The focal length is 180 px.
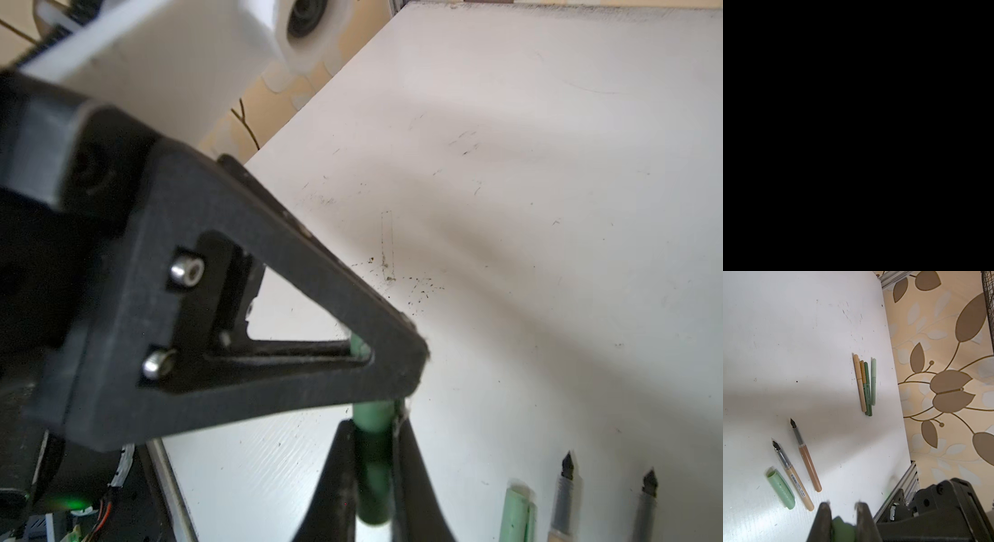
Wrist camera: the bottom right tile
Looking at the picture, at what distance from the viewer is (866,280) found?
60.5cm

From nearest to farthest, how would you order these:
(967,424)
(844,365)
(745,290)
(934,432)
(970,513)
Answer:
1. (970,513)
2. (745,290)
3. (844,365)
4. (967,424)
5. (934,432)

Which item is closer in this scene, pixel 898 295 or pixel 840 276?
pixel 840 276

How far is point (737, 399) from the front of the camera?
0.203 m

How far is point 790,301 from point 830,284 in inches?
6.18

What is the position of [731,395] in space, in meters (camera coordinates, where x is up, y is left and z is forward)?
(0.013, 0.153, 0.199)

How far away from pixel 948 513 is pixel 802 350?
11.66 inches

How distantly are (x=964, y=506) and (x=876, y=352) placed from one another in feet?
1.689

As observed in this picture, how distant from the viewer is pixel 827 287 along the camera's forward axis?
1.322ft

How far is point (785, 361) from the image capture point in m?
0.274

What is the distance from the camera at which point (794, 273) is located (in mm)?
321

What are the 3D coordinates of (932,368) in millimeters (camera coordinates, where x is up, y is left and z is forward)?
(138, -289, 723)

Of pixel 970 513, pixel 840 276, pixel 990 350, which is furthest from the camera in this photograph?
pixel 990 350

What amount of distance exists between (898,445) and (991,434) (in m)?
0.320

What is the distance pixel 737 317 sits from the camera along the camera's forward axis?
220 mm

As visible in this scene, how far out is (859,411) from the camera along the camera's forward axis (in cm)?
44.1

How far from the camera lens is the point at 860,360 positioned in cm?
48.9

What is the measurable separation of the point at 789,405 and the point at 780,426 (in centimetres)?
3.5

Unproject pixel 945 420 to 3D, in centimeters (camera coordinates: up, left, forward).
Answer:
(-5.3, -33.7, 71.4)

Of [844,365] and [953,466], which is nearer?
[844,365]

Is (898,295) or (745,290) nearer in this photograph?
(745,290)

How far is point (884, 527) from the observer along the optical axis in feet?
0.345

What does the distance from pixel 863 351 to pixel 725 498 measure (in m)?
0.444
